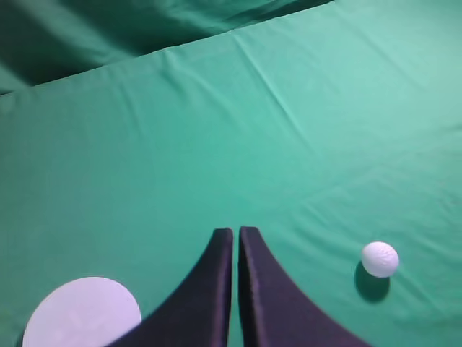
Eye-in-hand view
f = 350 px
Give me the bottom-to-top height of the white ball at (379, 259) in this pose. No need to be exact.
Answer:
roughly 4 centimeters
